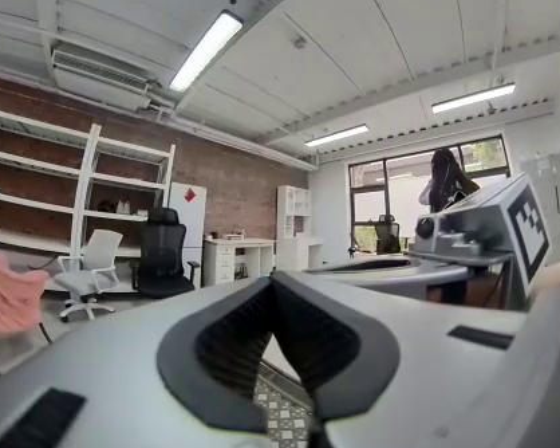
In this photo, of point (393, 235) and point (152, 74), the more distant one is point (393, 235).
Of the two, point (290, 83) and point (141, 252), the farther is point (290, 83).
From the viewpoint of this photo, point (178, 195) is 2.28 m away.
